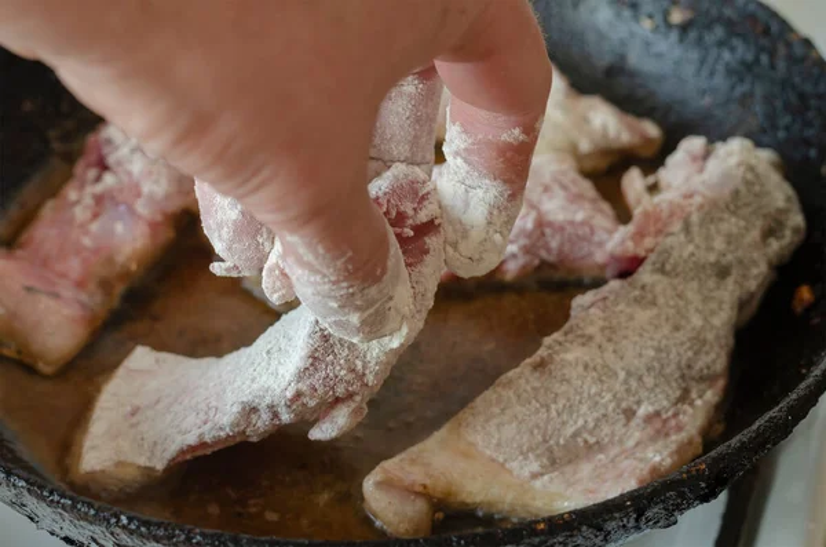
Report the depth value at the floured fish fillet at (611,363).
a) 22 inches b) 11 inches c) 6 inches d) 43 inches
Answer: b
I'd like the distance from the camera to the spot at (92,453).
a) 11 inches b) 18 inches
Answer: a
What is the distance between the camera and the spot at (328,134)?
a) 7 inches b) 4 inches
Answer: a
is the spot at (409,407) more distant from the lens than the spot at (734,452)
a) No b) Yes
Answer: b
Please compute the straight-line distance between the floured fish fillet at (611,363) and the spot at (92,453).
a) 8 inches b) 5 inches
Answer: b
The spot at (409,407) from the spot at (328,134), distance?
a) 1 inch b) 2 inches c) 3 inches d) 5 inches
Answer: d
